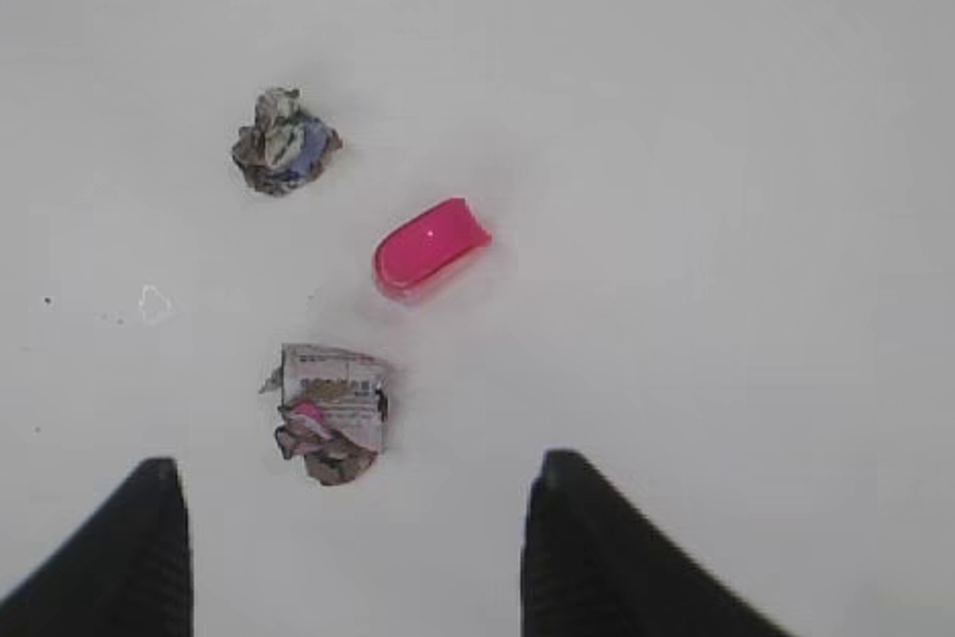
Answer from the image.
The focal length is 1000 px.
Compute the real length of the pink sharpener. Roughly is fine. 0.04 m
Can you estimate how far the pink sharpener seen at (431,248) is from the paper ball seen at (331,413)? Roughly is fine. 0.06 m
I'm curious how wide the paper ball is. Roughly is fine. 0.04 m
Need depth of the paper ball from the camera. Roughly is fine. 0.31 m
